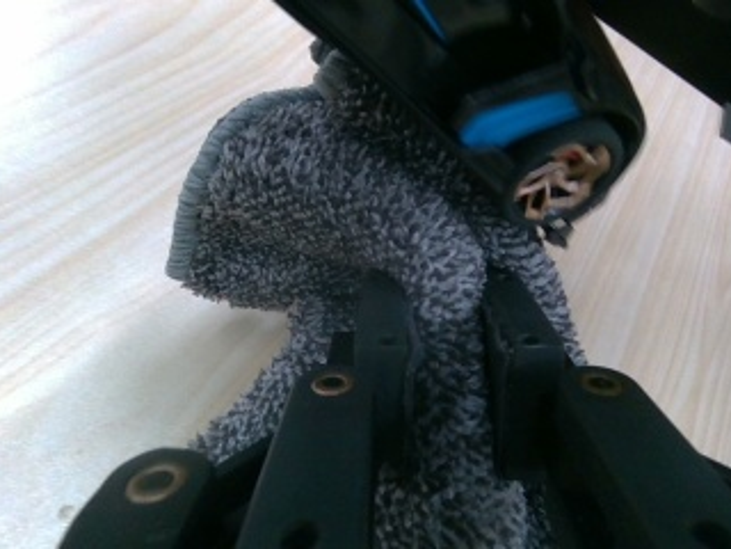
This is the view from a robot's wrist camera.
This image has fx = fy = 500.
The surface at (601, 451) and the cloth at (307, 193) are 63 millimetres apart.
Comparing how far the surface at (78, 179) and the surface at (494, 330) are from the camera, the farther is the surface at (78, 179).
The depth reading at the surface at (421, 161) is 89 millimetres.
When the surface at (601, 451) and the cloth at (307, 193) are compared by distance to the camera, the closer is the surface at (601, 451).
